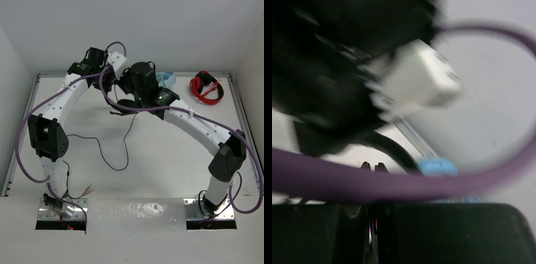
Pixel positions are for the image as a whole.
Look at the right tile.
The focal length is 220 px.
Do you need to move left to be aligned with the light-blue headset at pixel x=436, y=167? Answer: No
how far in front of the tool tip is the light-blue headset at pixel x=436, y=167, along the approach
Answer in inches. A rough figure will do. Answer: 7 in
